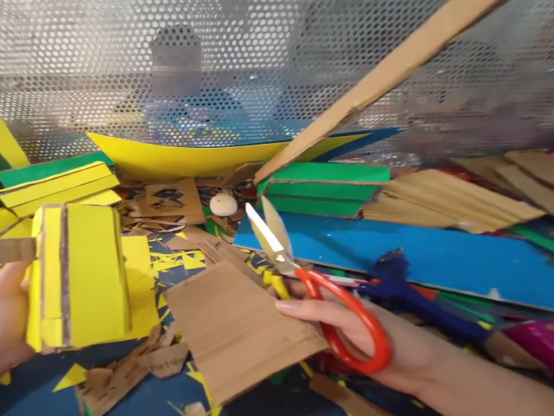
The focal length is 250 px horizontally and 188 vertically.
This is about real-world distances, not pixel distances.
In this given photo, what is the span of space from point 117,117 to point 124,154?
0.518 m

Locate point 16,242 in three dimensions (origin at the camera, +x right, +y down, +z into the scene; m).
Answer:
(-0.220, 0.039, 0.148)

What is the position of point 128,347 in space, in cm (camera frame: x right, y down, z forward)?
(-14.6, 19.6, 21.3)

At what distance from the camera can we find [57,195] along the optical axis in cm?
28.7

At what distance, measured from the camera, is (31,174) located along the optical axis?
0.301m

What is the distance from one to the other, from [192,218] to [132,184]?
0.178 meters

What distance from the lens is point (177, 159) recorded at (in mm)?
385

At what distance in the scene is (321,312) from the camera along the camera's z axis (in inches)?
8.97

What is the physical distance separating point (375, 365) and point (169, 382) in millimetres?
176

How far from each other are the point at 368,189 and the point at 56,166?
0.507 m

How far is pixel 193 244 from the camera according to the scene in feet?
1.239

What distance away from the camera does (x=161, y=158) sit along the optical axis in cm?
37.6

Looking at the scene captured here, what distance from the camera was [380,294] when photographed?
0.356m

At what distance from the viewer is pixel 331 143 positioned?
1.604ft

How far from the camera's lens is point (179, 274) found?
32.1cm

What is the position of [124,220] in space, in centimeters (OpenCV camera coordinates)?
(-25.8, 2.8, 37.6)
